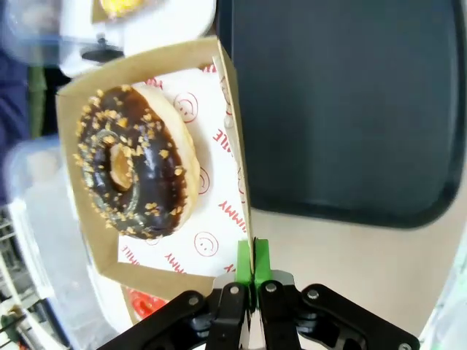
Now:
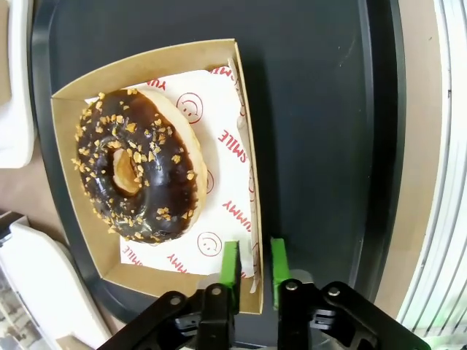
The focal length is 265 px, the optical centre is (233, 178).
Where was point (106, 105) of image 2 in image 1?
moved
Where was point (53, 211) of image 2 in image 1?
hidden
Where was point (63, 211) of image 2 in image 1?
hidden
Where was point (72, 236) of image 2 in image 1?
hidden
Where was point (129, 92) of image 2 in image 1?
moved
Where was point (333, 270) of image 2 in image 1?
[439, 125]
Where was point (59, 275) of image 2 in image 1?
hidden
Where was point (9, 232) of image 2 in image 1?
hidden
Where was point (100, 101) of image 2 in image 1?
moved
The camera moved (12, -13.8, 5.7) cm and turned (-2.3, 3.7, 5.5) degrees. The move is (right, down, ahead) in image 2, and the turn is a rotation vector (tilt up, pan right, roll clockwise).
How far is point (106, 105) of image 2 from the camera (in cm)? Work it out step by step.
In image 1: it moved, so can't triangulate
Depth by eye ≈ 12.0 cm
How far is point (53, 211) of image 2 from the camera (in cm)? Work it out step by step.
In image 1: hidden, so can't triangulate
Depth by eye ≈ 23.5 cm
